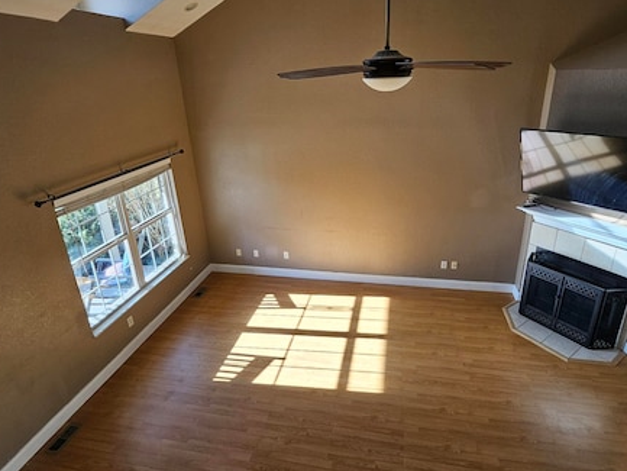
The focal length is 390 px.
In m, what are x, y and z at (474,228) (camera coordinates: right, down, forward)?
(2.02, -0.11, 4.83)

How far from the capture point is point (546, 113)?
404cm

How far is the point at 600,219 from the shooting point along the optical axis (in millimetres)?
3809

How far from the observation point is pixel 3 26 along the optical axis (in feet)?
9.11

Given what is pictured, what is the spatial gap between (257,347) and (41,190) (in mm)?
2541

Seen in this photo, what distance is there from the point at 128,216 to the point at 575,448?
4.59m

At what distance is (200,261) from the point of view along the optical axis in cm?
574

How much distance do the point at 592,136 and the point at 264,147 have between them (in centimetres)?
355

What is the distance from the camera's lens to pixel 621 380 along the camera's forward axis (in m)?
3.74

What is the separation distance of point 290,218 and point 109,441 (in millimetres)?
3064

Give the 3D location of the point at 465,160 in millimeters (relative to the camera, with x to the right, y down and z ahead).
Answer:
(1798, -899, 4484)

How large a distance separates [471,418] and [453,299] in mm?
1830

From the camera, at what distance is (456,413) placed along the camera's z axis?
3.49 meters

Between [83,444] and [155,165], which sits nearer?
[83,444]

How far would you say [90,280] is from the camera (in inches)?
155

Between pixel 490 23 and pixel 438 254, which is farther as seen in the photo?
pixel 438 254

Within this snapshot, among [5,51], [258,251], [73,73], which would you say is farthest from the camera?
[258,251]

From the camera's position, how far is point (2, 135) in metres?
2.87

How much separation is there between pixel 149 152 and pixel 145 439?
283cm

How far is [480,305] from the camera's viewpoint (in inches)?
193

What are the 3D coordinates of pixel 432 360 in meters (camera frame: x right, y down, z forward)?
(1.23, 1.26, 4.09)

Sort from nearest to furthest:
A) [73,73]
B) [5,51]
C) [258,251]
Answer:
[5,51] → [73,73] → [258,251]
